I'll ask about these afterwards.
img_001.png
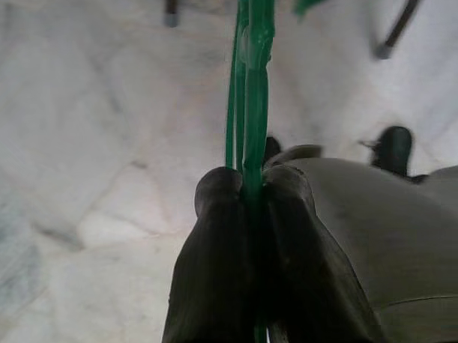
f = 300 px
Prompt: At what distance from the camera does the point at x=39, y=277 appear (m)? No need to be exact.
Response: 0.66m.

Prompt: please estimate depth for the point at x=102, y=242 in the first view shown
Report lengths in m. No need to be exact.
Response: 0.65m.

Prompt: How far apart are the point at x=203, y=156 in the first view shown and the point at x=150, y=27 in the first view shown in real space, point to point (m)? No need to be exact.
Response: 0.26m.

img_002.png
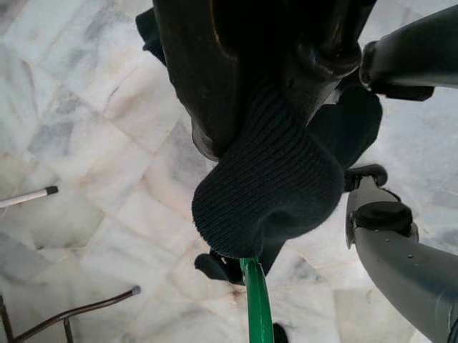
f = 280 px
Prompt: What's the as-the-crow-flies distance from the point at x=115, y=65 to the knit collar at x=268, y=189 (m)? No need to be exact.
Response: 0.87m.

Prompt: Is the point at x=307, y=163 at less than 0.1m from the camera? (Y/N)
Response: Y.

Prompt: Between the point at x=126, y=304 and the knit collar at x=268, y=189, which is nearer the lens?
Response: The knit collar at x=268, y=189.

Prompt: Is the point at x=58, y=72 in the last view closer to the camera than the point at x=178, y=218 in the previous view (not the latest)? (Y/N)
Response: N.

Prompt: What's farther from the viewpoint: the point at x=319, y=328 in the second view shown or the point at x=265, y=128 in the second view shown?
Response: The point at x=319, y=328 in the second view shown.

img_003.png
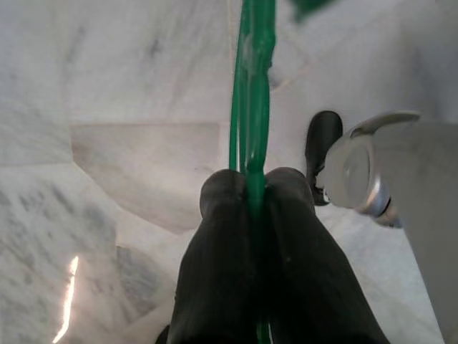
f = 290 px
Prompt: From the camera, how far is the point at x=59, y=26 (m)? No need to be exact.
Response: 0.58m.

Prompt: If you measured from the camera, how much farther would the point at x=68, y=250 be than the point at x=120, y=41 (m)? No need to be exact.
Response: 0.11m.

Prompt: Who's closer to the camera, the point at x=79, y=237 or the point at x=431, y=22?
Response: The point at x=431, y=22.

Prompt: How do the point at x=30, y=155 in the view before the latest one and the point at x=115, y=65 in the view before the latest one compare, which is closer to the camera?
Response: The point at x=115, y=65 in the view before the latest one.

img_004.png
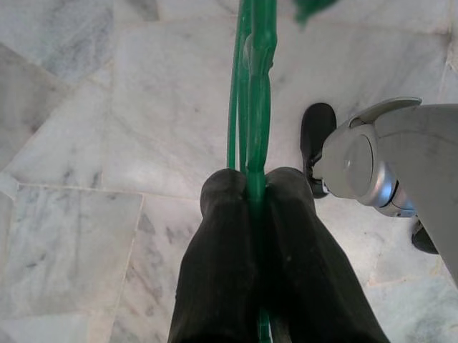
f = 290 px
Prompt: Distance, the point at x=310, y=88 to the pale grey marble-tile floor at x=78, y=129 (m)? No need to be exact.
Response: 0.52m.

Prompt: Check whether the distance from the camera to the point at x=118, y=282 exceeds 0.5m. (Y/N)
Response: Y.

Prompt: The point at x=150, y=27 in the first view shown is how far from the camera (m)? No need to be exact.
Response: 0.55m.

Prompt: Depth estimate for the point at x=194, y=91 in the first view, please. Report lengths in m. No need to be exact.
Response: 0.58m.

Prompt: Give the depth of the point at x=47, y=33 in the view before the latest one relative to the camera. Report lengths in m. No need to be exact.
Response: 0.59m.

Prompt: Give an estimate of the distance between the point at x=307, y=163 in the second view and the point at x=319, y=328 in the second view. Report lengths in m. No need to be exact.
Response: 1.02m.

